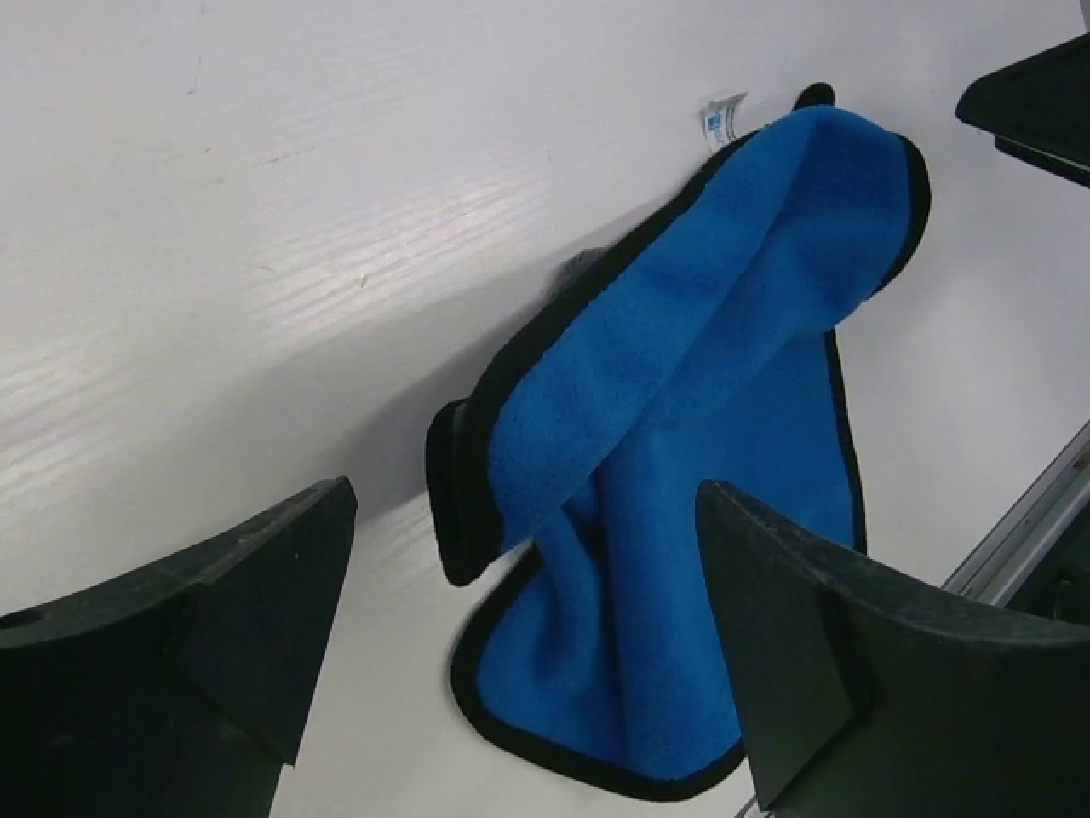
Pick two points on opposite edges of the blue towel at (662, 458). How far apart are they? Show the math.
Real size ≈ 28.3 cm
Edges: (498, 743), (860, 118)
Size in the image = sqrt((860 - 498)^2 + (743 - 118)^2) = 722 px
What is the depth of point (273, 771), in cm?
10.9
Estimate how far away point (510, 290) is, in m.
0.238
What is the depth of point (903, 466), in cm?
34.9
